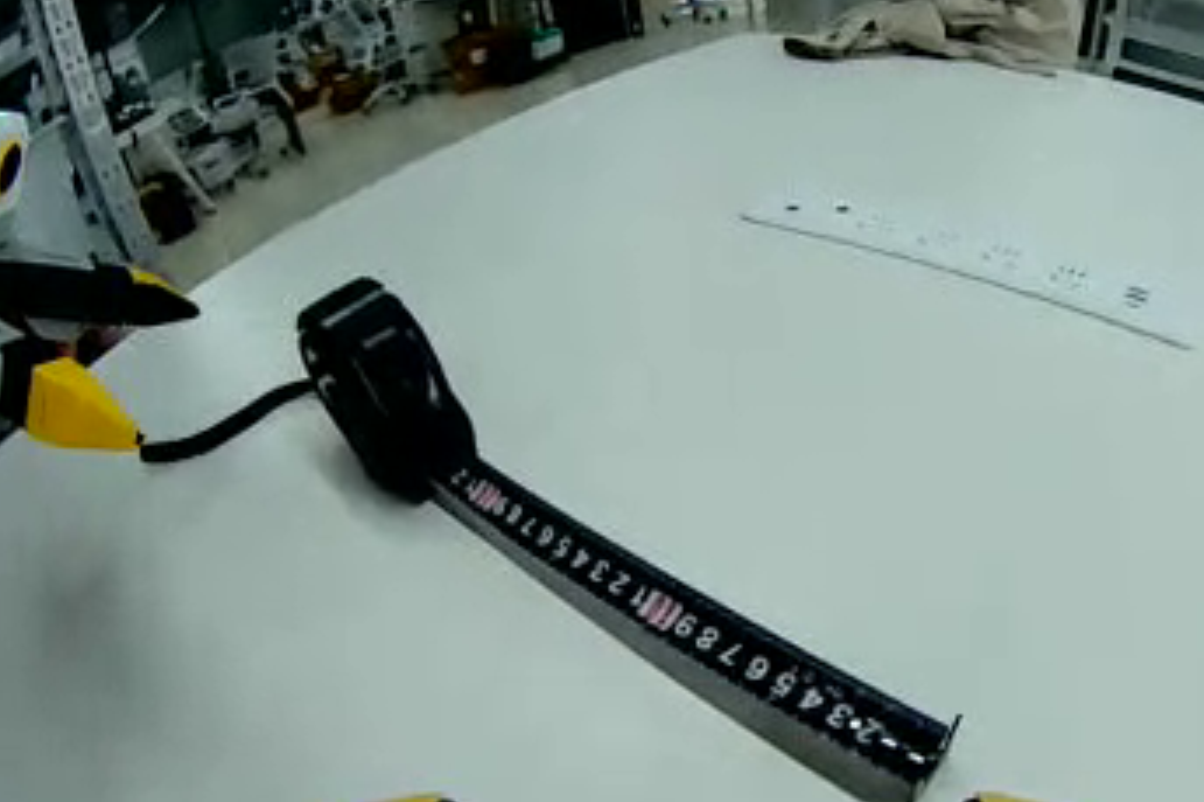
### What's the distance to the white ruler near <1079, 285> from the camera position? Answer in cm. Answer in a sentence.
I'd say 38.5 centimeters.

